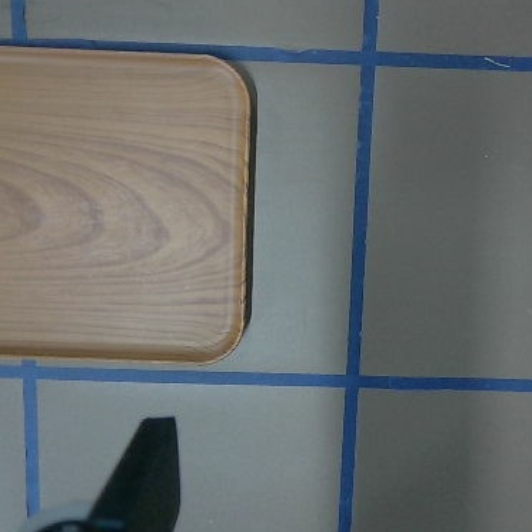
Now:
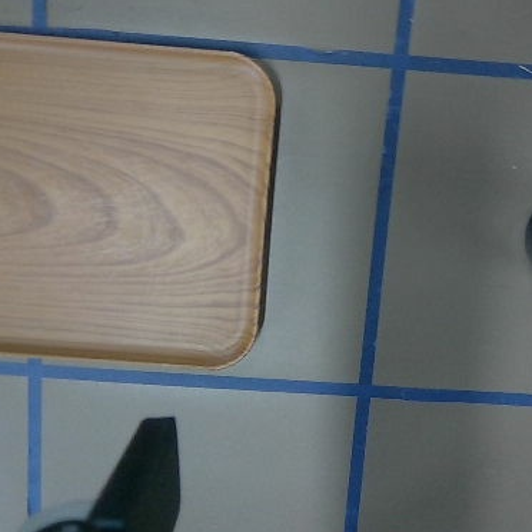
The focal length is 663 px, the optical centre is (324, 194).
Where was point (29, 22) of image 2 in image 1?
[9, 34]
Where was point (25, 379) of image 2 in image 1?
[20, 381]
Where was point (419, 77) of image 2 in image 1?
[388, 73]
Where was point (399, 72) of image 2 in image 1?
[369, 68]
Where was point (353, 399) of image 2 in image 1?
[342, 390]
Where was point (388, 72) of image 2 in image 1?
[357, 68]
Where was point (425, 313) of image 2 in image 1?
[406, 302]
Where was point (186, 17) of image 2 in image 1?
[161, 24]
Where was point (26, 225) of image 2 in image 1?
[15, 231]
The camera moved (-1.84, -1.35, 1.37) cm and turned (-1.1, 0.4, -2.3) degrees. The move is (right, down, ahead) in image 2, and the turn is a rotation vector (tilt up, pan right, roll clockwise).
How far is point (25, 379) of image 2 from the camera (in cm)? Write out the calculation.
Same point in image 1: (20, 381)
Lens distortion: small
With the camera's turn undone = (20, 381) rotated by (1.1, -0.4, 2.3) degrees = (9, 356)
Shift in y = 356 − 379 = -23 px
Pixels from centre = 356 − 194 = 162 px
Depth = (focal length × move down − pixels from centre × move ahead) / shift = (663 × (-1.35) − 162 × 1.37) / (-23) = (-895.05 − 221.94) / (-23) = -1116.99 / (-23) = 48.6 cm
